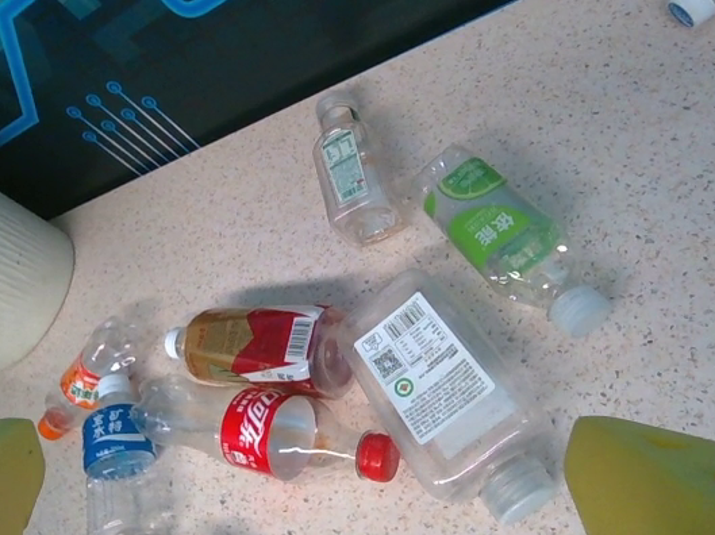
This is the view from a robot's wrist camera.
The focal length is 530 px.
Would a rightward sideways sweep of the gripper, in the camera's view, be the direction that could clip the green-label bottle at pixel 518,249?
Answer:
yes
Suppose the gripper grabbed at its current spot and missed the green-label bottle at pixel 518,249; from the camera's view, was the green-label bottle at pixel 518,249 to the left or right of the miss?
Answer:
right
Which of the red-labelled bottle at pixel 281,347 or the green-label bottle at pixel 518,249 leaves more empty space between itself and the bottom of the image?
Answer:
the green-label bottle
When handing tools across in bottom-to-top image order, which of the green-label bottle at pixel 518,249 or the red-labelled bottle at pixel 281,347 passes over last?
Answer:
the green-label bottle
